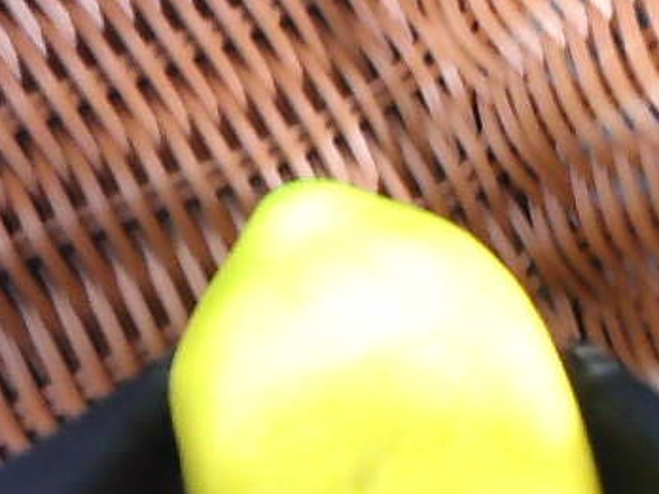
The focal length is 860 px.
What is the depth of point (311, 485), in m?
0.093
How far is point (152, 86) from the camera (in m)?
0.154
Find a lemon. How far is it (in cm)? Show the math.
Position in the image: (392, 487)
Edges: (173, 414), (578, 414)
Size in pixels = 578 - 173 = 405 px
True size ≈ 4.8 cm
Distance from the camera = focal length × true size / size in pixels = 860 × 4.8 / 405 = 10.2 cm
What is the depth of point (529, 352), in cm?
10.1
